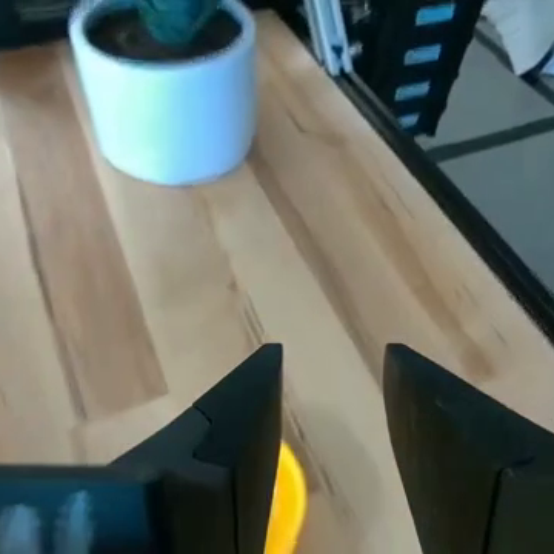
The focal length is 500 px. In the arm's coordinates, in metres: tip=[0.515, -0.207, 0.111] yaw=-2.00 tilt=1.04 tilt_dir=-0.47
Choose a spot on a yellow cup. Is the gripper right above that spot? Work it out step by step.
Yellow cup: pixel (290, 502)
Spot straight below the gripper: (305, 509)
Error right in the image ≈ -0.006 m
Error up in the image ≈ 0.002 m
Image right, in the arm's axes = (cos(yaw), sin(yaw)) = (cos(-2.00), sin(-2.00)) = (-0.416, -0.909)
Image up, in the arm's axes = (-sin(yaw), cos(yaw)) = (0.909, -0.416)
Move = error right × image right + error up × image up = -0.006 × (-0.416, -0.909) + 0.002 × (0.909, -0.416) = (0.004, 0.005) m
New position = tip + move = (0.515, -0.207) + (0.004, 0.005) = (0.519, -0.202) m
Length of the move = √(0.004² + 0.005²) = 0.006 m
Lined up (within 0.02 m)? 0.006 < 0.02, so yes
